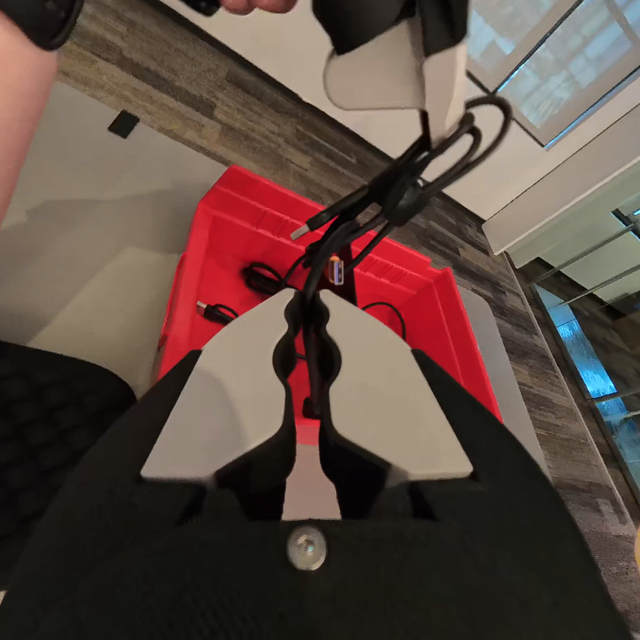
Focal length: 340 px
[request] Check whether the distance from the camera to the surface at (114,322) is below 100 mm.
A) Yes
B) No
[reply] B
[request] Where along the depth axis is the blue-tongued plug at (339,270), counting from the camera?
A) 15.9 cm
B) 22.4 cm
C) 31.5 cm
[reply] B
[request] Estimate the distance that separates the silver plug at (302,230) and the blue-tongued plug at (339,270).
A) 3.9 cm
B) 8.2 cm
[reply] A
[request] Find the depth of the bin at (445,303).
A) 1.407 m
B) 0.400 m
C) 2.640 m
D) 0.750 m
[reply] B
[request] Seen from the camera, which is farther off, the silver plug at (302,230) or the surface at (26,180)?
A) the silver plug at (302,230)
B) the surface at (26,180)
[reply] B
